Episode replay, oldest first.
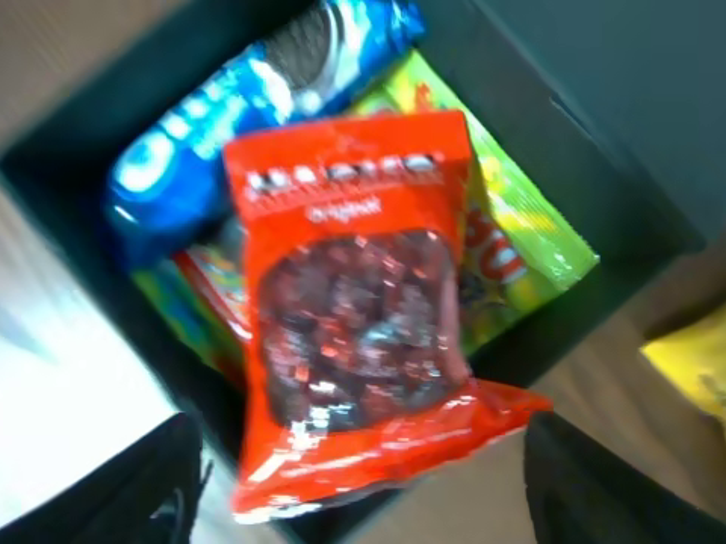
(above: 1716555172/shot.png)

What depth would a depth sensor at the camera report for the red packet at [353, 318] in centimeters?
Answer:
15.6
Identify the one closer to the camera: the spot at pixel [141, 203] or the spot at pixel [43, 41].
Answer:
spot at pixel [141, 203]
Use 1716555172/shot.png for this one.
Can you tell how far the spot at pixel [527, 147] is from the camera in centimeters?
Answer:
22.4
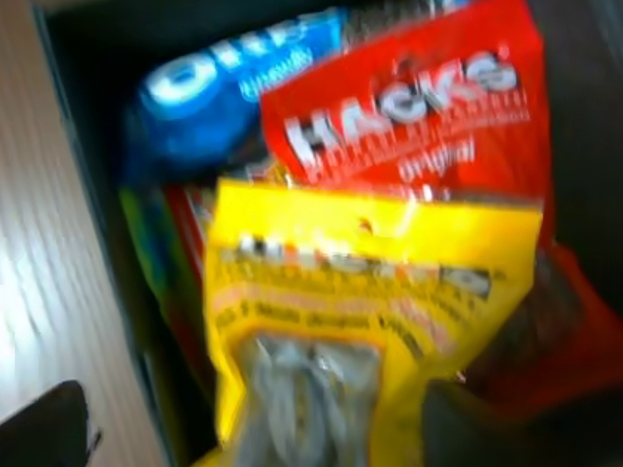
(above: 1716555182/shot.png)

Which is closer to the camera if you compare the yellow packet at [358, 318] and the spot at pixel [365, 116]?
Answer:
yellow packet at [358, 318]
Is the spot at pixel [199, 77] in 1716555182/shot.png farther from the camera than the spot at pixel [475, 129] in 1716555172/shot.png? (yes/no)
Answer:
No.
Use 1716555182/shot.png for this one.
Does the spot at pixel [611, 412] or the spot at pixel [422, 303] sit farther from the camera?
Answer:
spot at pixel [611, 412]
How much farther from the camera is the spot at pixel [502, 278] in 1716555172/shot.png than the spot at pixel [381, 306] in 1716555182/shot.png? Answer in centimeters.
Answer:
9.5
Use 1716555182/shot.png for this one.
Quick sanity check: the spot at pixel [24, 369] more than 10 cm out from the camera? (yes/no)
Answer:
Yes.
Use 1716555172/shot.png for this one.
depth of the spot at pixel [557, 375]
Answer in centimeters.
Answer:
25.7
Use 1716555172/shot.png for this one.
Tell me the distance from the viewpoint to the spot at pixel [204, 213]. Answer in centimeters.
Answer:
22.6
